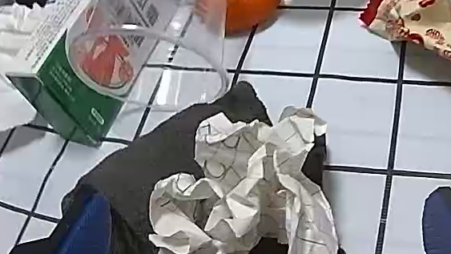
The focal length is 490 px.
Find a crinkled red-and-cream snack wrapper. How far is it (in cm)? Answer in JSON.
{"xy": [408, 8], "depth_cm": 21.0}
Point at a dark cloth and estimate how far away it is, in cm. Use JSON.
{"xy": [127, 178], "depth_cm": 17.3}
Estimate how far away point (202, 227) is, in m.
0.140
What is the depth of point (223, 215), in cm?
13.3
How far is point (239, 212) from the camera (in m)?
0.134
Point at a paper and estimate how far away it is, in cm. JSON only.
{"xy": [252, 192], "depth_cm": 13.6}
